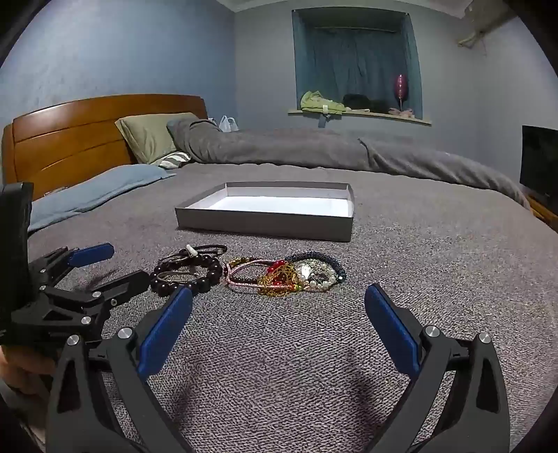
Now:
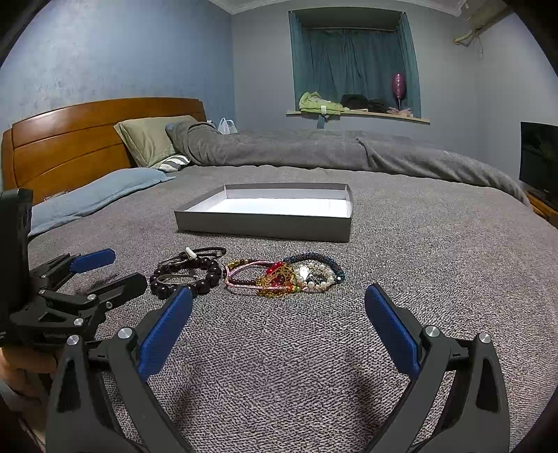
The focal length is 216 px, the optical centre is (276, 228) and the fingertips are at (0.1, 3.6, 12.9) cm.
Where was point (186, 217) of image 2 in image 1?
[187, 215]
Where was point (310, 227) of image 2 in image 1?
[311, 226]
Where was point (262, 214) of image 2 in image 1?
[263, 213]
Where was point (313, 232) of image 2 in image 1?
[314, 231]
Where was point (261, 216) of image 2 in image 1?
[262, 214]
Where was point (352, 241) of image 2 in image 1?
[353, 241]
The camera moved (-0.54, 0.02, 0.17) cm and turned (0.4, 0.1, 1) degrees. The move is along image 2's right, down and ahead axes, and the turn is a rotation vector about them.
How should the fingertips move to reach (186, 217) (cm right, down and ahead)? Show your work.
Match in image 1: (187, 215)
Lens distortion: small
With the camera's turn undone = (187, 215) rotated by (-0.4, -0.1, -1) degrees = (186, 218)
Parallax in y = 218 − 217 = 1 px, too small to triangulate
Depth ≈ 34.3 cm
Right of the camera ≈ -15.2 cm
Down from the camera ≈ -1.8 cm
From the fingertips = (right, down, depth) − fingertips = (-15.2, -1.8, 34.3) − (0.1, 3.6, 12.9) = (-15.3, -5.4, 21.4) cm
Is that point where the fingertips would close? no
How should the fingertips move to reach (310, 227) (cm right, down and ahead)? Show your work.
Match in image 1: (311, 226)
Lens distortion: small
With the camera's turn undone = (311, 226) rotated by (-0.4, -0.1, -1) degrees = (311, 227)
Parallax in x = 311 − 310 = 1 px, too small to triangulate
Depth ≈ 28.5 cm
Right of the camera = (x − centre x) × depth ÷ focal length = (310 − 276) × 28.5 ÷ 216 = 4.5 cm
Down from the camera = (y − centre y) × depth ÷ focal length = (227 − 228) × 28.5 ÷ 216 = -0.1 cm
From the fingertips = (right, down, depth) − fingertips = (4.5, -0.1, 28.5) − (0.1, 3.6, 12.9) = (4.4, -3.7, 15.6) cm
Is that point where the fingertips would close? no
